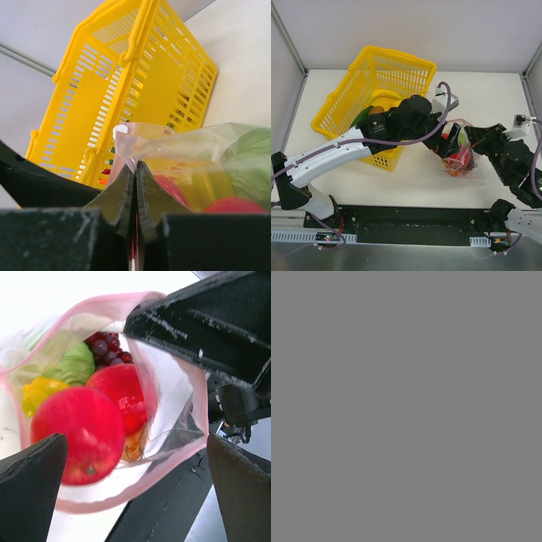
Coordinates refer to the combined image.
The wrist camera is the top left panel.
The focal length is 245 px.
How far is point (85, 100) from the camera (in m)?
0.630
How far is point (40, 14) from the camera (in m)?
0.771
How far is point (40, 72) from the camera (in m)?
0.946
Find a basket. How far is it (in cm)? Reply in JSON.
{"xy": [134, 84], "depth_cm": 36.9}
